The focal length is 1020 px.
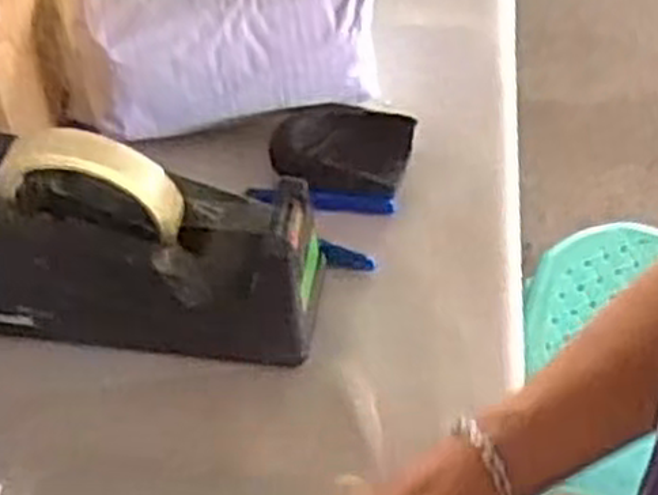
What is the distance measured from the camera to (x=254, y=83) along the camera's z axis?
2.070 feet

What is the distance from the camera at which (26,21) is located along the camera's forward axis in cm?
61.3

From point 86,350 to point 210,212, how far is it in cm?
10.9

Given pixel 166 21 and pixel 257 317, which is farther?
pixel 166 21

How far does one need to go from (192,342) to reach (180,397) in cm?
3.1

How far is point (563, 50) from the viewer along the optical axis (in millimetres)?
1854

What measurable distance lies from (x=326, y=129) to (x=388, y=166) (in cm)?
4.6

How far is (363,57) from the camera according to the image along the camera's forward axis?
638 millimetres

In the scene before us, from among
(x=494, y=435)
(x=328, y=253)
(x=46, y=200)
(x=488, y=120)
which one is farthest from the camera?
(x=488, y=120)

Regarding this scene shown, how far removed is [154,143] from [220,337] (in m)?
0.169

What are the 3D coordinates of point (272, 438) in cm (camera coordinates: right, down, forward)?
(-3.0, 10.3, 54.9)

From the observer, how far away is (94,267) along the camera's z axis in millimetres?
531

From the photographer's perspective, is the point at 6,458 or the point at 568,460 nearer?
the point at 568,460

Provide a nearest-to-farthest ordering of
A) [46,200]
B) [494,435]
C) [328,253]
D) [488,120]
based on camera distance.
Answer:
[494,435] → [46,200] → [328,253] → [488,120]

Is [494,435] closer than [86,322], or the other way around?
[494,435]

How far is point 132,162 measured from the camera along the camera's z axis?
519 mm

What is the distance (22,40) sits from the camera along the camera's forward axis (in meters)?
0.608

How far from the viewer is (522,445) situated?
0.399 meters

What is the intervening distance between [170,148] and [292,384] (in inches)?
7.49

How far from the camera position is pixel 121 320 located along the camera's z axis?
55.9 cm

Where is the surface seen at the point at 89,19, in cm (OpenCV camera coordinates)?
(-13.8, -13.1, 60.6)

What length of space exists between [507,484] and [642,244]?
582mm

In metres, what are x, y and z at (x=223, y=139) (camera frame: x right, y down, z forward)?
(-0.068, -0.071, 0.676)
